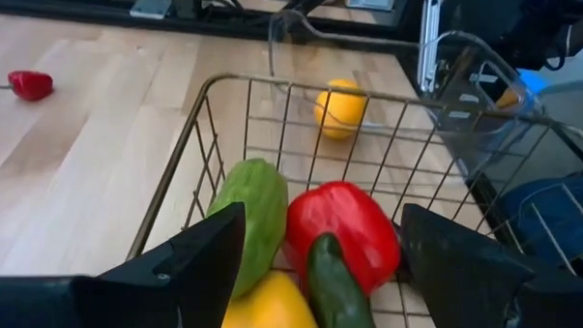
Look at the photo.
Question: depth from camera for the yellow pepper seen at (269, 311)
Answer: Looks like 15.5 cm.

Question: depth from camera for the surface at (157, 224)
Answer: Looks like 26.1 cm.

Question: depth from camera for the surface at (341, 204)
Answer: Looks like 21.1 cm.

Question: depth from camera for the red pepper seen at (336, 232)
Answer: Looks like 19.9 cm.

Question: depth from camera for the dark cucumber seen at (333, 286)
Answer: Looks like 16.7 cm.

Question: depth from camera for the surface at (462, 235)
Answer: Looks like 7.8 cm.

